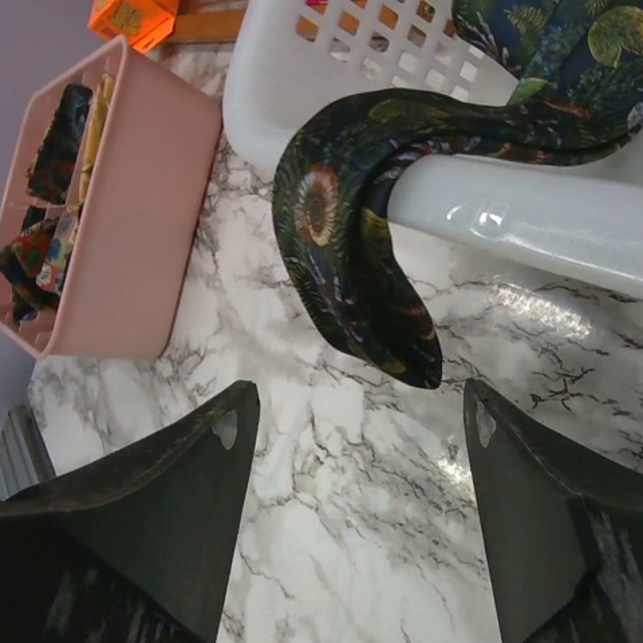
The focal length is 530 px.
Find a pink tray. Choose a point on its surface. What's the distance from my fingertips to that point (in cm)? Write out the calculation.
Where the fingertips would meet: at (358, 394), depth ≈ 14.9 cm
Pink tray: at (160, 137), depth ≈ 38.0 cm
Forward = object depth - fingertip depth = 38.0 - 14.9 = 23.1 cm
Right of the fingertips ≈ -15.4 cm
Down from the fingertips ≈ -15.6 cm
Total distance = sqrt(forward^2 + right^2 + down^2) = sqrt(23.1^2 + (-15.4)^2 + (-15.6)^2) = 31.8 cm
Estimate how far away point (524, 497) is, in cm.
9.3
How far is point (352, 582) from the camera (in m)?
0.244
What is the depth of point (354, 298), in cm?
12.9
